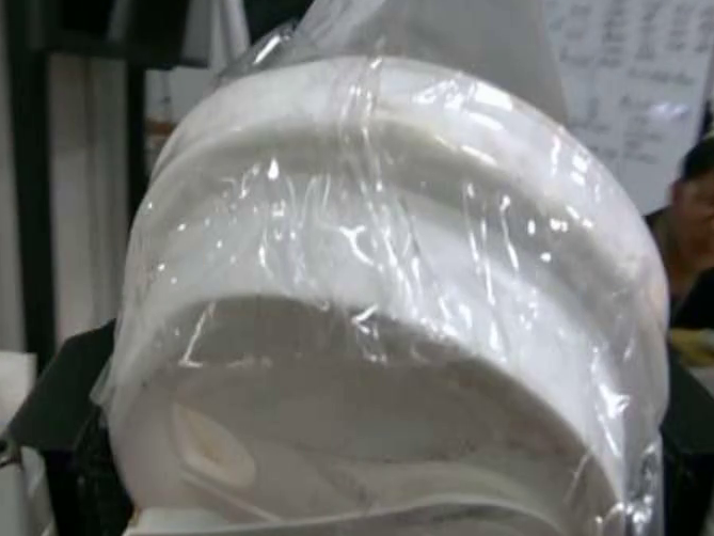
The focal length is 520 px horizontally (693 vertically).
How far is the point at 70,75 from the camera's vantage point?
32.96 inches

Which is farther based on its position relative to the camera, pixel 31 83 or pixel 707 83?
pixel 707 83

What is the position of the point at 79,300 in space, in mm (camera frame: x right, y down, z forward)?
(-532, 47, 946)

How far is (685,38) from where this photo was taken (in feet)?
8.07

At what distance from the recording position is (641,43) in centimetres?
244.5

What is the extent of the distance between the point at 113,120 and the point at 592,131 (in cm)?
217.9

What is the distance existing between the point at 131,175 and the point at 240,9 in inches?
15.62

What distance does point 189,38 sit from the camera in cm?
114.3

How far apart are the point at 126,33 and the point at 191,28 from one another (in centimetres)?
35.9

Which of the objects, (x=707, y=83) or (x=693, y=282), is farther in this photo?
(x=707, y=83)

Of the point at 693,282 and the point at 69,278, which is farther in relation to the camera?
the point at 693,282

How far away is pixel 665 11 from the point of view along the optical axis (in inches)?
95.64

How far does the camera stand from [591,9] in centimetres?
240.1

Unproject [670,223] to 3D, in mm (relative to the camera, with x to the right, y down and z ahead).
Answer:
(819, -85, 1444)

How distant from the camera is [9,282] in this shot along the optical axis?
0.78m

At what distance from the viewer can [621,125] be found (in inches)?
98.77

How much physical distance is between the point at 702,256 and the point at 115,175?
143.7cm

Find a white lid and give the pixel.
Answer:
[391, 335]
